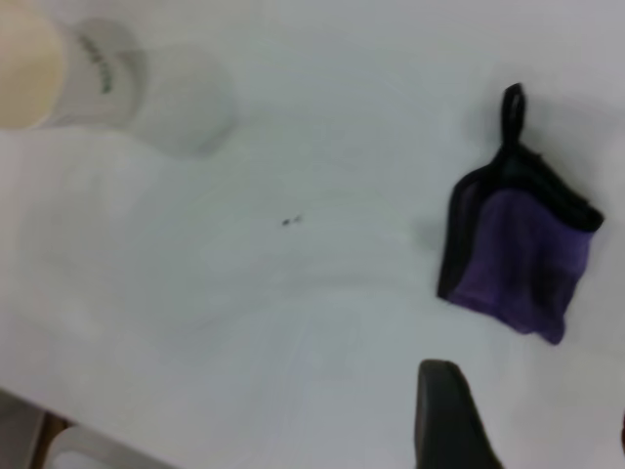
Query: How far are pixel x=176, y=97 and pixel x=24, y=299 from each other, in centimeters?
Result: 23.3 centimeters
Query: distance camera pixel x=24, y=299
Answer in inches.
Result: 21.3 inches
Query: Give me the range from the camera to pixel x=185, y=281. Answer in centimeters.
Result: 50.4 centimeters
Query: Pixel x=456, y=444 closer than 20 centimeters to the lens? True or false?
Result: true
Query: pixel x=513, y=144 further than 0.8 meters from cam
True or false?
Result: false
